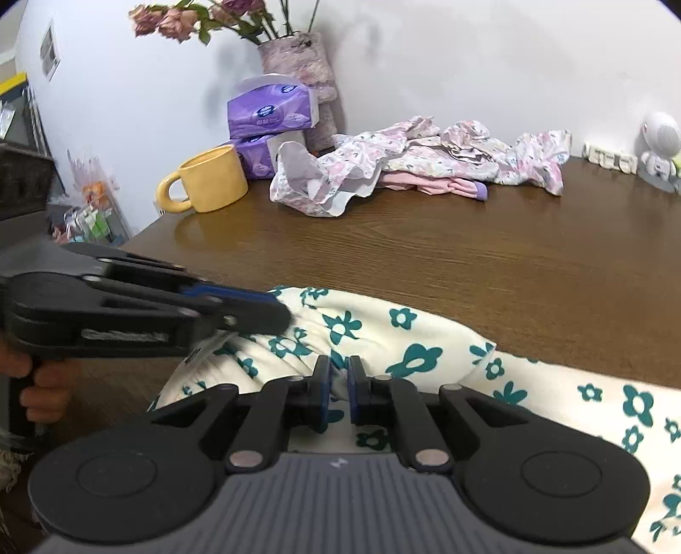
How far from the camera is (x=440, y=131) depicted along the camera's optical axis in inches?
17.09

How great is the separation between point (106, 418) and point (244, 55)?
780mm

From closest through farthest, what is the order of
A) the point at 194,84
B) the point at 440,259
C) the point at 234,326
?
the point at 234,326 → the point at 440,259 → the point at 194,84

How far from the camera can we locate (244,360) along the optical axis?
0.157m

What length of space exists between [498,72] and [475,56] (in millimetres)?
49

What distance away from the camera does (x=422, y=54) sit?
0.452m

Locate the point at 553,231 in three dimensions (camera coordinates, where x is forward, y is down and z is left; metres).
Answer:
(0.256, -0.055, -0.208)

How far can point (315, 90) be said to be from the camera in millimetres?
491

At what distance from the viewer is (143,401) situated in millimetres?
187

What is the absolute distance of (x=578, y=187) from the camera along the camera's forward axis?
12.73 inches

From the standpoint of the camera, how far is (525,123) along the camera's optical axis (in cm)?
44.5

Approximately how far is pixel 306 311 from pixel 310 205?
174 mm

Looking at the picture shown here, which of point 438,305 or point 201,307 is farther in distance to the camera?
point 438,305

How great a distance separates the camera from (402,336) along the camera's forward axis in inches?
6.42

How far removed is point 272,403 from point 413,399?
3.8 centimetres

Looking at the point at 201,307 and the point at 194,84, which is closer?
the point at 201,307

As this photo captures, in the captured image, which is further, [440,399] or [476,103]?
[476,103]

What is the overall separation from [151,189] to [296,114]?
1022 millimetres

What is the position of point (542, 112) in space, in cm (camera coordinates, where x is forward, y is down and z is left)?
(41.5, -31.1, -35.8)

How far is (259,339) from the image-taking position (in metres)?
0.169

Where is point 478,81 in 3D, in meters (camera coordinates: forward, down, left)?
(0.440, -0.369, -0.246)

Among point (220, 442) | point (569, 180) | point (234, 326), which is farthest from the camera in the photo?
point (569, 180)

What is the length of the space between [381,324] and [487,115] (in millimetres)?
517
